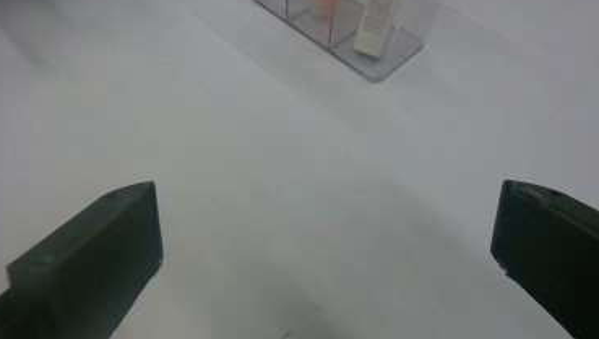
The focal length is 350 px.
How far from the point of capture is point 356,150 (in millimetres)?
205

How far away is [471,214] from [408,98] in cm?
8.3

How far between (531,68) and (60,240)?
283mm

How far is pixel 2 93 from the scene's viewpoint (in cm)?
21.9

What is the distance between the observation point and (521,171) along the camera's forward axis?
0.20m

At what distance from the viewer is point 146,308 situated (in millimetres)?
157

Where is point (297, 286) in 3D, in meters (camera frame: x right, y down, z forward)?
(-0.001, 0.055, 0.164)

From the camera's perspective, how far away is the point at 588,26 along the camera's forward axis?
0.27m

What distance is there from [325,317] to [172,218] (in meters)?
0.09

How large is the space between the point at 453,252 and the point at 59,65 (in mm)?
268

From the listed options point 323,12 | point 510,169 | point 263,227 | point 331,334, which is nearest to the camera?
point 331,334

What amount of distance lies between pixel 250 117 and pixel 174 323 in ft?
0.39

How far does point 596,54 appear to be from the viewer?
252 millimetres

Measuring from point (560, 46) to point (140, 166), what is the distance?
29.7cm

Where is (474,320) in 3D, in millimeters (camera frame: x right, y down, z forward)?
(79, 68, 159)

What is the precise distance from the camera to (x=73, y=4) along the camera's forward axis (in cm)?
26.6

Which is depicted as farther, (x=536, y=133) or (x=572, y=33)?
(x=572, y=33)

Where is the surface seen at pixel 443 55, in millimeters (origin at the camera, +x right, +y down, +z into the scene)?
(101, -79, 247)

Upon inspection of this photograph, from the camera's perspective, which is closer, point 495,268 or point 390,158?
point 495,268

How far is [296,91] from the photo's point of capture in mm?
227

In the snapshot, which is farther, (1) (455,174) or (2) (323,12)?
(2) (323,12)

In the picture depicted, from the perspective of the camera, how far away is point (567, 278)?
0.07m

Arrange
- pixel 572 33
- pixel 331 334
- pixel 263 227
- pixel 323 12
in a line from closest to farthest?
pixel 331 334
pixel 263 227
pixel 323 12
pixel 572 33
